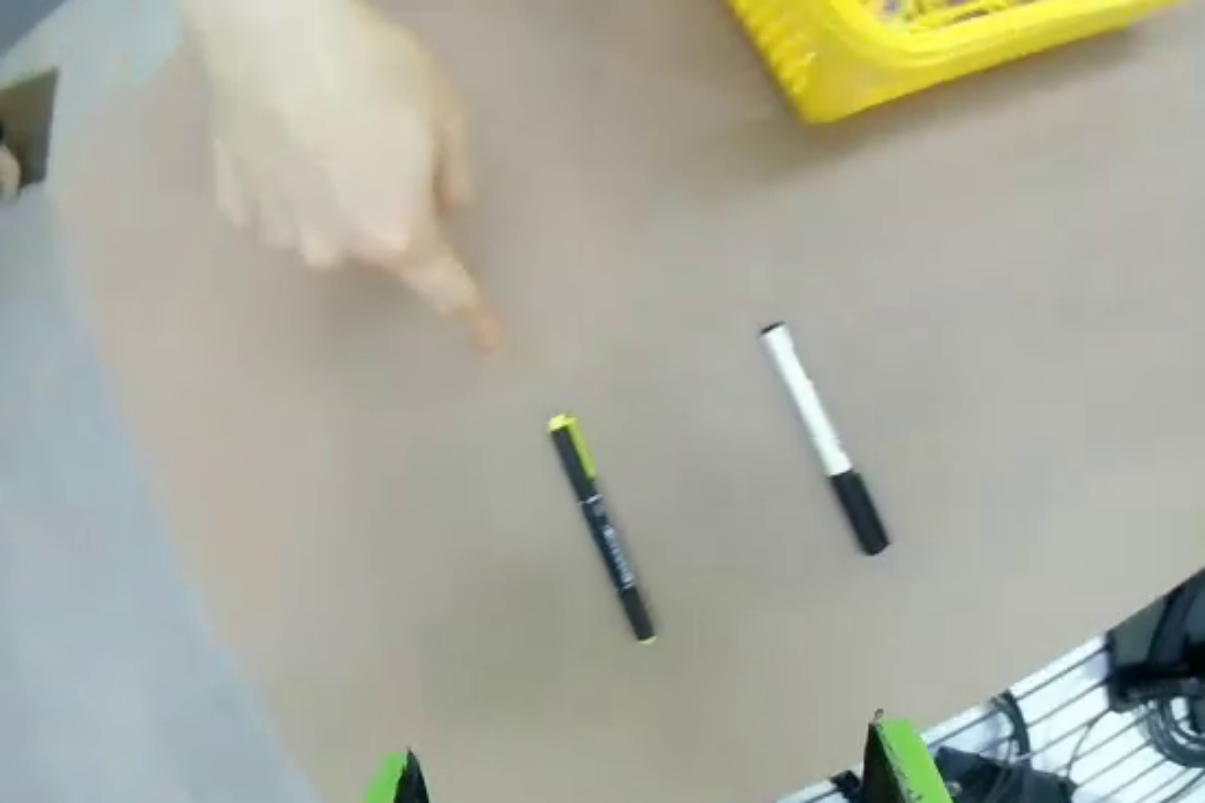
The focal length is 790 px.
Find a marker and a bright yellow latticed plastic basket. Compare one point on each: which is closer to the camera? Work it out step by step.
Marker: at (845, 480), depth ≈ 41.6 cm
Bright yellow latticed plastic basket: at (849, 47), depth ≈ 22.3 cm
Compare the depths: 22.3 < 41.6
Closer to the camera: bright yellow latticed plastic basket
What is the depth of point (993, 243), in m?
0.397
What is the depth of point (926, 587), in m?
0.428
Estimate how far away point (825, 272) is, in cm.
40.7
